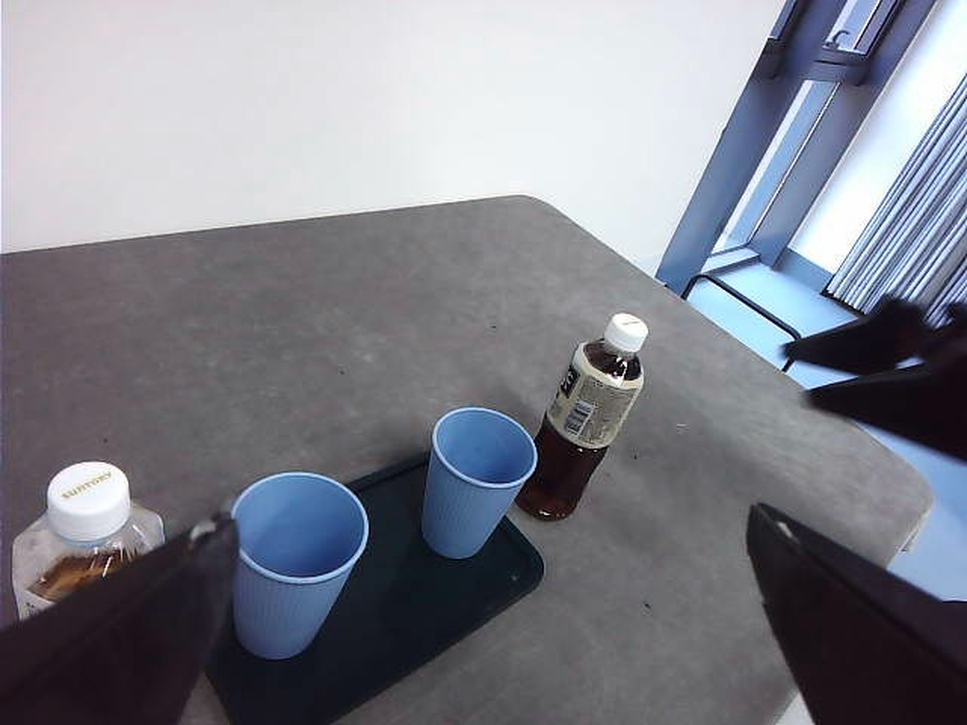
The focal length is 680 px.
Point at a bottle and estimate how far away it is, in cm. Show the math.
Location: (599, 388)
Edges: (552, 402), (617, 431)
Apparent size = sqrt((617 - 552)**2 + (431 - 402)**2) = 71 px
Physical size ~ 6.0 cm
Distance from the camera = focal length * physical size / apparent size = 680 * 6.0 / 71 = 57.5 cm
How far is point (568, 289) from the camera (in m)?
1.02
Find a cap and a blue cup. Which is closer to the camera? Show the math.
Cap: pixel (88, 497), depth ~ 28.4 cm
Blue cup: pixel (304, 524), depth ~ 46.8 cm
Depths: 28.4 < 46.8
Closer to the camera: cap
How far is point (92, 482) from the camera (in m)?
0.29
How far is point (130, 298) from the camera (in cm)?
71.4
